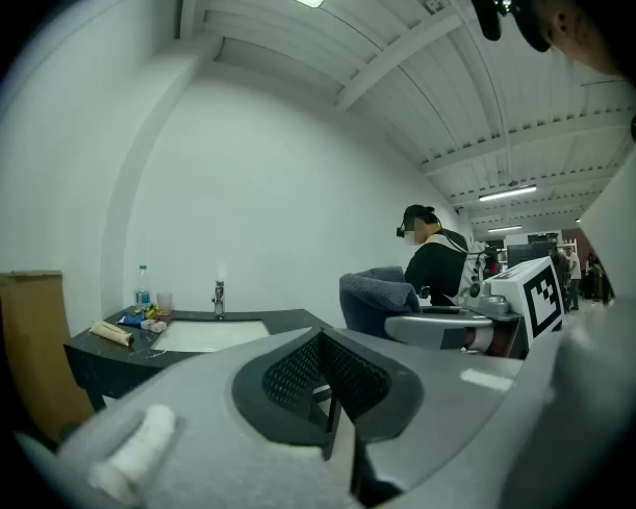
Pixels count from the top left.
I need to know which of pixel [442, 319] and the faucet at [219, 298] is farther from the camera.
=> The more distant is the faucet at [219, 298].
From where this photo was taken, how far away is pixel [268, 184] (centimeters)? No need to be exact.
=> Looks like 90 centimeters.
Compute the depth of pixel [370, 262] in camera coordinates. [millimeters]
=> 1302 millimeters or so.
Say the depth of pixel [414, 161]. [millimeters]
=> It's 2051 millimeters away.
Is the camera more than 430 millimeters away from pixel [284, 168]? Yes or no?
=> yes
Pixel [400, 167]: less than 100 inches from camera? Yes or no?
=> yes
